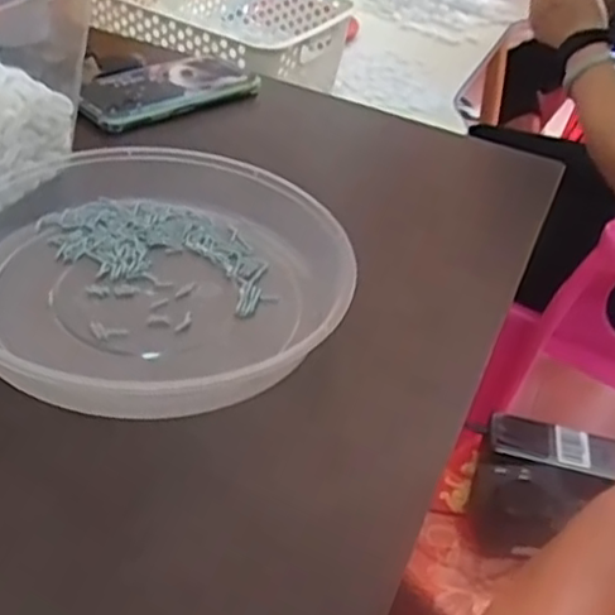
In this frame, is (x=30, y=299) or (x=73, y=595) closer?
(x=73, y=595)

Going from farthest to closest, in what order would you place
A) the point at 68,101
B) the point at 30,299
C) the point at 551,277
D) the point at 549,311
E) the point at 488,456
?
the point at 551,277
the point at 549,311
the point at 488,456
the point at 68,101
the point at 30,299

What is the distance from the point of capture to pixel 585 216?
46.17 inches

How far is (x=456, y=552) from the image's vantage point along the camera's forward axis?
0.750m

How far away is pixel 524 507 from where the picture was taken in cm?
75.6

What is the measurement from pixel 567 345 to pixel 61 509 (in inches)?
31.86

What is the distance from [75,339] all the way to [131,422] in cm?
7.4

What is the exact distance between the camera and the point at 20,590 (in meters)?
0.335

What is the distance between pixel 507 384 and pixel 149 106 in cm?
66.0

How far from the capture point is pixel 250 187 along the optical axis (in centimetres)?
55.4

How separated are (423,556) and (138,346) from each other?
1.349 ft

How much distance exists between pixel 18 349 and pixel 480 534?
1.592 ft

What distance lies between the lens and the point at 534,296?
1264 millimetres

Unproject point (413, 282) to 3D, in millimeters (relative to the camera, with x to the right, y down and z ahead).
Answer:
(69, -17, 529)

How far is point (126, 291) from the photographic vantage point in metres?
0.482

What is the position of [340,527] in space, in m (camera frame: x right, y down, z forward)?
(0.015, 0.099, 0.372)

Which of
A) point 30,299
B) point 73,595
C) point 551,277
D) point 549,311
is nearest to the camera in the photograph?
point 73,595

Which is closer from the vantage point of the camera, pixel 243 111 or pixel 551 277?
pixel 243 111

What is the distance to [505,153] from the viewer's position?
70.6 centimetres

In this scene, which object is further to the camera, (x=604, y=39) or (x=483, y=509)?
(x=604, y=39)

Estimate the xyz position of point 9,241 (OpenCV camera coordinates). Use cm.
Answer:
(-18.5, -4.1, 49.3)

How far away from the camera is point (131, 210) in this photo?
548 mm

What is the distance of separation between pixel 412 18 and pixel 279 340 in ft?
3.172
